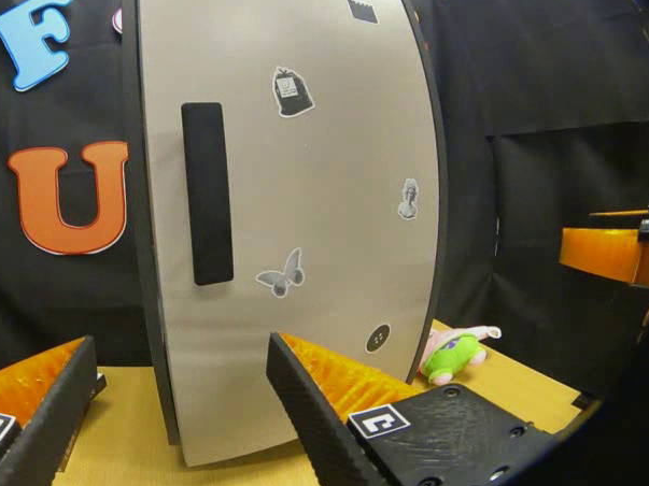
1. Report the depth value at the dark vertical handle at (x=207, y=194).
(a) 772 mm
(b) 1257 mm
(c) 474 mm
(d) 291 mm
(d) 291 mm
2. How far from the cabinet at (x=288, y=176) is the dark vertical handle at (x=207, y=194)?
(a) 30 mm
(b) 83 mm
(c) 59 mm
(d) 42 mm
(b) 83 mm
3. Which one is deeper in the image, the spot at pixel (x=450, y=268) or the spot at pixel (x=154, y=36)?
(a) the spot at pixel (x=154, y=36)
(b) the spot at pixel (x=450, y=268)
(b) the spot at pixel (x=450, y=268)
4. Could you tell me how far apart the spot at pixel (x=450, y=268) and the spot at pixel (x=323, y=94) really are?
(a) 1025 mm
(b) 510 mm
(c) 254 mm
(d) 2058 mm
(a) 1025 mm
